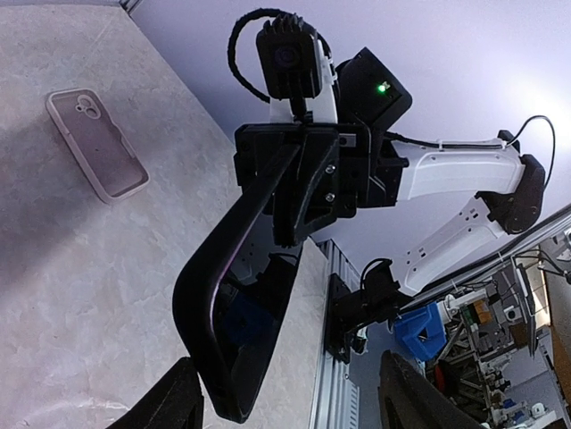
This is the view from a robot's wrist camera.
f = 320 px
how much do we shift the wrist sideways to center the fingers on the phone case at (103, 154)
Reply in plain English.
=> With respect to the gripper tips, the lateral displacement of the phone case is 20 centimetres left.
Give the along-axis distance from the fingertip plane to the phone case. Reply in plain English.
=> Looking down the gripper's axis, the fingertips are behind the phone case by 25 centimetres.
